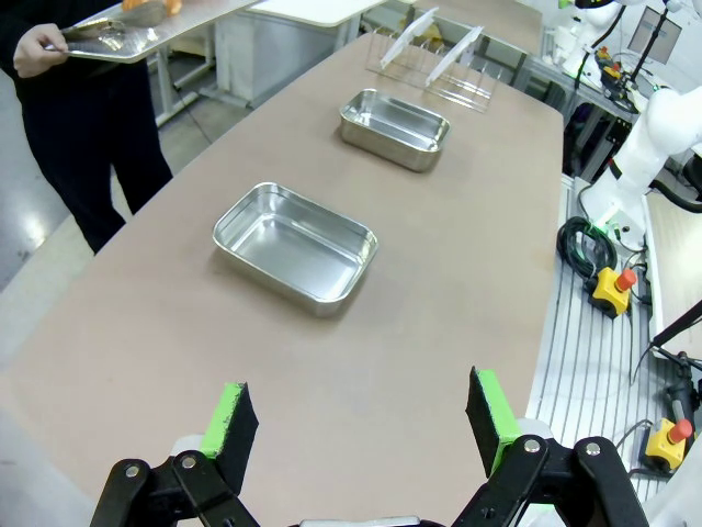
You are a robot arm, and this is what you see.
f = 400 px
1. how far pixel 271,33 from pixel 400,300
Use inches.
Around 85.3 inches, point to point.
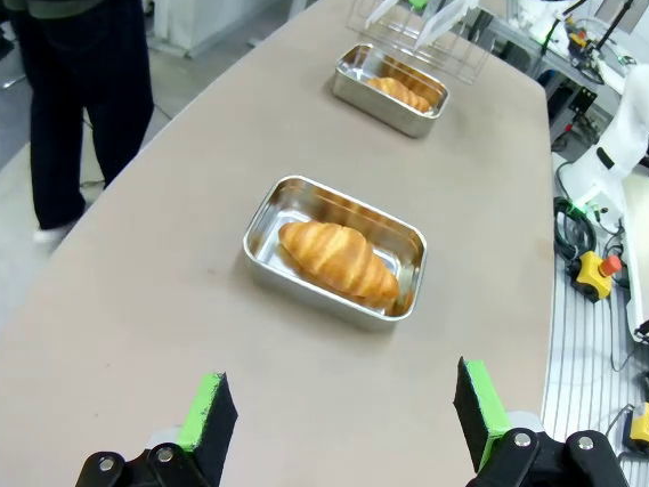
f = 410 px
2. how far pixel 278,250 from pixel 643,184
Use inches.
Around 48.6 inches, point to point.
